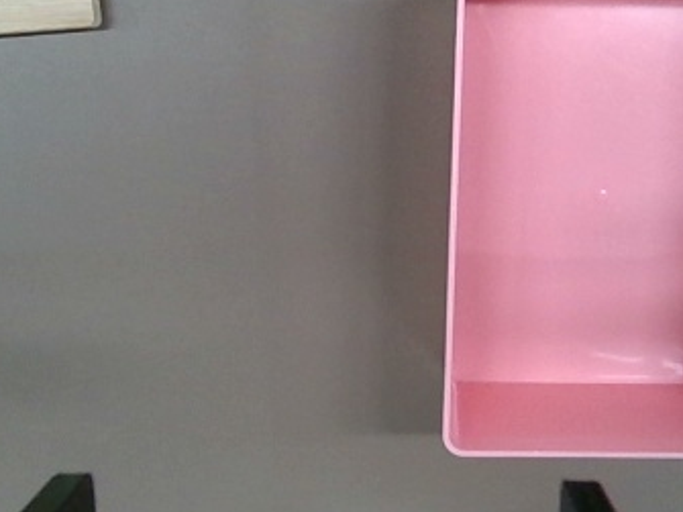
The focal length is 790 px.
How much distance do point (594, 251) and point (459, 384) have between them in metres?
0.15

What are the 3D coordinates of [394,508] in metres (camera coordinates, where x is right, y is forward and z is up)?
(0.044, 0.654, -0.205)

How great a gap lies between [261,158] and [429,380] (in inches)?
8.51

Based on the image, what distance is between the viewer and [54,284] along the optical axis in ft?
2.03

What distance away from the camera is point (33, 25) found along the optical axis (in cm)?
56.1

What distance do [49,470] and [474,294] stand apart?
14.55 inches

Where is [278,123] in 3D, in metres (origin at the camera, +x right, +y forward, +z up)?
(-0.046, 0.580, 0.098)

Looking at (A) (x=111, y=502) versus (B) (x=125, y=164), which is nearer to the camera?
(B) (x=125, y=164)

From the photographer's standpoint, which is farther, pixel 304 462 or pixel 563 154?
pixel 304 462

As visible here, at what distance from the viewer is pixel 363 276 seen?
0.61 meters

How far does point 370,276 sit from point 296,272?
5.6 centimetres

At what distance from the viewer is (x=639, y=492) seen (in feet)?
2.10

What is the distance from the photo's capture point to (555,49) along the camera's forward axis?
55.5cm

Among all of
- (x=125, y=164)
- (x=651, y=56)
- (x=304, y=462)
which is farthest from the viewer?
(x=304, y=462)

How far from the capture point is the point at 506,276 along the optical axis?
0.60 meters

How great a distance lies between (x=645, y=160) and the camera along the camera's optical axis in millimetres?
571

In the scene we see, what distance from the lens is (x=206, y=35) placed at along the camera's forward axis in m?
0.57

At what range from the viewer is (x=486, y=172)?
58.0cm

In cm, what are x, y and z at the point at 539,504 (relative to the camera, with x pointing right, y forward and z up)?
(16.2, 64.7, -20.2)

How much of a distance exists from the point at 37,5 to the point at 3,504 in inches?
15.76

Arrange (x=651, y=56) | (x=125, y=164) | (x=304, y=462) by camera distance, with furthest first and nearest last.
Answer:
(x=304, y=462)
(x=125, y=164)
(x=651, y=56)

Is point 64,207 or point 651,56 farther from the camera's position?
point 64,207

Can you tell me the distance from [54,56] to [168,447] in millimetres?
315
